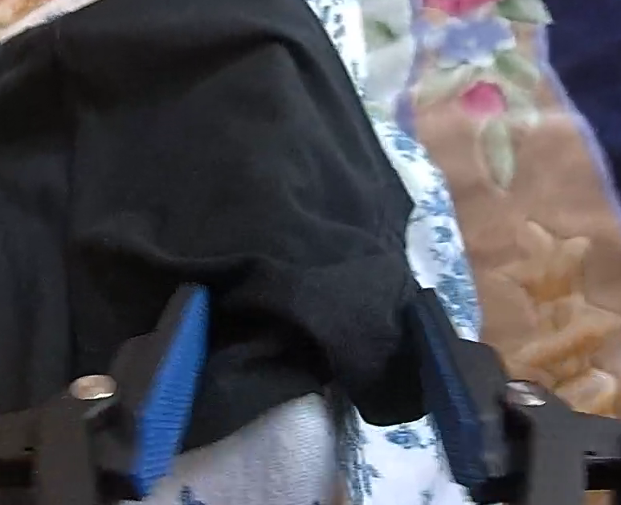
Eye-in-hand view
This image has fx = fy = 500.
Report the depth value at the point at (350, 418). approximately 0.118 m
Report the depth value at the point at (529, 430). approximately 0.071 m
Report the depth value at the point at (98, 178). approximately 0.150 m
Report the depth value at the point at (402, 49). approximately 0.482 m
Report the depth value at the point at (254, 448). approximately 0.112 m
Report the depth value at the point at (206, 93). approximately 0.150 m
